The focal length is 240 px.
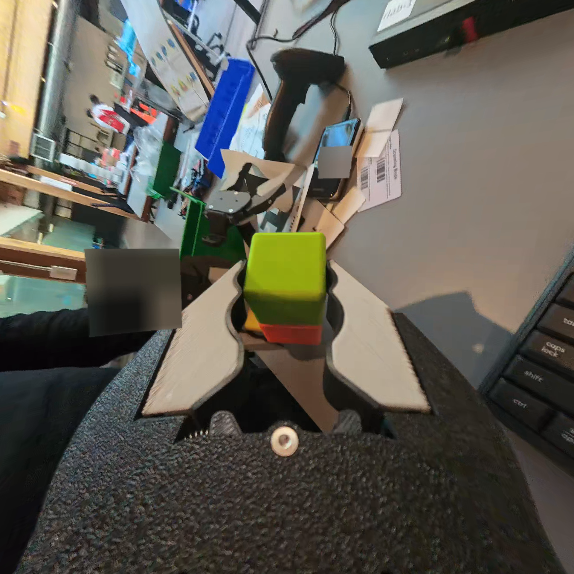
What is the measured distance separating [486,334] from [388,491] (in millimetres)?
199

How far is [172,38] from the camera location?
2.518 feet

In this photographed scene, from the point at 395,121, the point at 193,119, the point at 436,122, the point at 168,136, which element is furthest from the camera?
the point at 168,136

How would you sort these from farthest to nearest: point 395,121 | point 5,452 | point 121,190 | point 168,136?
point 121,190
point 168,136
point 395,121
point 5,452

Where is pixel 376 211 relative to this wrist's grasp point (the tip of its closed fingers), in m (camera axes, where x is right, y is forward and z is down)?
(0.105, 0.128, -0.074)

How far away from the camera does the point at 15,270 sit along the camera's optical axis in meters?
1.380

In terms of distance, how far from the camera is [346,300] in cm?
10.2

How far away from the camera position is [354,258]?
0.963ft

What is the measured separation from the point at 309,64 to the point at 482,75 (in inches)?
8.98

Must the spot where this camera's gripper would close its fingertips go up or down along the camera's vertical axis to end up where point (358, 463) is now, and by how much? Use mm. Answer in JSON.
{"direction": "down", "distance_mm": 49}

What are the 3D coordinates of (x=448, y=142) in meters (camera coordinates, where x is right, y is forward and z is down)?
(0.156, 0.234, -0.140)

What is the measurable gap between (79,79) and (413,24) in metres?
6.910

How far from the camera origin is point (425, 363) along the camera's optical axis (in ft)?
0.244

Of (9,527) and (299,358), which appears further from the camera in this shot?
(299,358)

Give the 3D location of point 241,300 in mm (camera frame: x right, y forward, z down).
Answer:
(-20, 105, 6)

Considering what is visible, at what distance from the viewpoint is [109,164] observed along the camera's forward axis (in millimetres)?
4460

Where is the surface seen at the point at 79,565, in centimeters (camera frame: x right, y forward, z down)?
(-3.2, 3.7, 4.2)

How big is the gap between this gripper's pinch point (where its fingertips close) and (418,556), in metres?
0.130

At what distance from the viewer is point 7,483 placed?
18.3cm

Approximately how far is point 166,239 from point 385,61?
4.723m

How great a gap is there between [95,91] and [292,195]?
6.750 m

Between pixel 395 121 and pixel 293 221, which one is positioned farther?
pixel 293 221

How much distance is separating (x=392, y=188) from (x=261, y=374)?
31.7 cm

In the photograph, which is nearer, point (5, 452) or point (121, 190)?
point (5, 452)

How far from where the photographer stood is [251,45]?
643 millimetres

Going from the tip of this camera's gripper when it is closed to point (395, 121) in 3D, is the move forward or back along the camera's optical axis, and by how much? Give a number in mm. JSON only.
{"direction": "forward", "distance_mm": 128}

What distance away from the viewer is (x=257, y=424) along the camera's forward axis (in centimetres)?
31.5
